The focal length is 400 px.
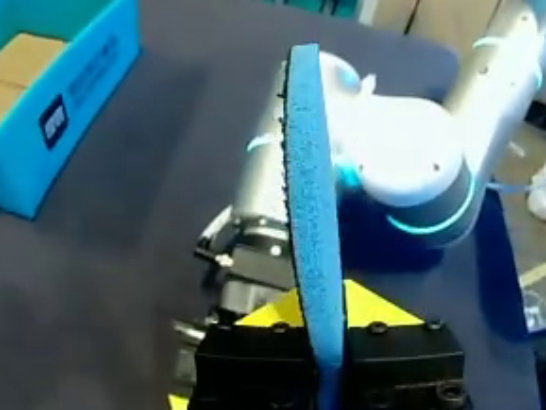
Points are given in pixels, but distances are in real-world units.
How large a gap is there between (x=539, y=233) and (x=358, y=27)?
1333 mm

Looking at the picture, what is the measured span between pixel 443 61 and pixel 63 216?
0.808m

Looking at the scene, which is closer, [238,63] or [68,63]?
[68,63]

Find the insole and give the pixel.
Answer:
(312, 195)

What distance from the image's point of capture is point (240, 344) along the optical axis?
0.091 meters

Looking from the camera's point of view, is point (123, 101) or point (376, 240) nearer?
point (376, 240)

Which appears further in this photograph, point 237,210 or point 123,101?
point 123,101

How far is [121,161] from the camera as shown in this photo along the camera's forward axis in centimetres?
51.9

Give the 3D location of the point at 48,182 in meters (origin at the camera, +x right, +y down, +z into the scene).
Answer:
(-0.296, -0.016, 0.466)

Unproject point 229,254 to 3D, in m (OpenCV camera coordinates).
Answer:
(-0.040, 0.046, 0.365)

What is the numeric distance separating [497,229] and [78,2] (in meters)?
0.785

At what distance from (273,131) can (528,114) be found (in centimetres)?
226.5

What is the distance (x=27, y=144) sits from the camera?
39.8 cm

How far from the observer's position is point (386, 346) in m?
0.087

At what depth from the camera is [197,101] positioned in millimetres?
607

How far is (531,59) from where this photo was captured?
36.3cm

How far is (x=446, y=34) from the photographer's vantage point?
6.019 ft

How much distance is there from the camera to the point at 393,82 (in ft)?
2.347
